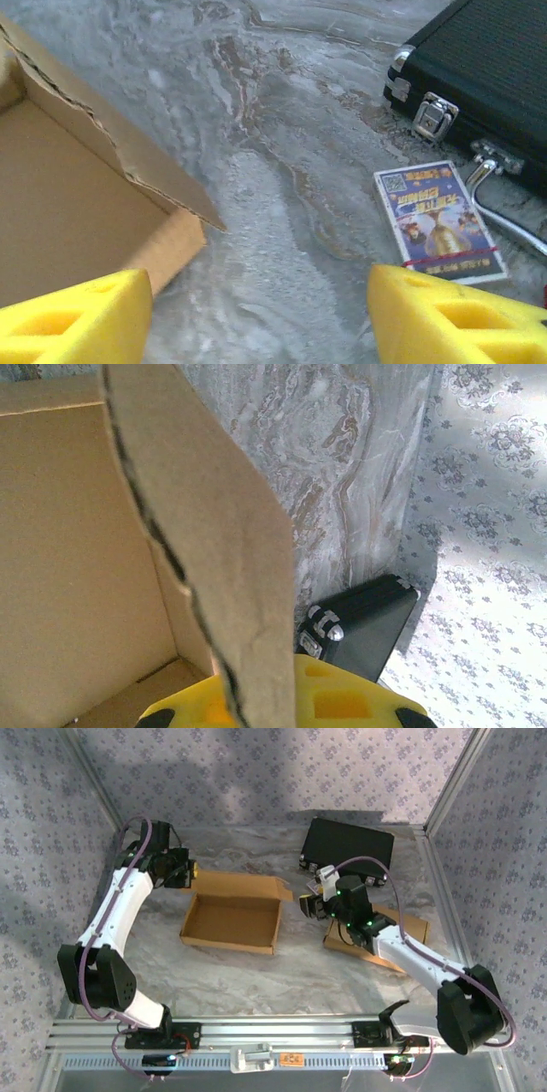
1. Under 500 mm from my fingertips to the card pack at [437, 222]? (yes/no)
Yes.
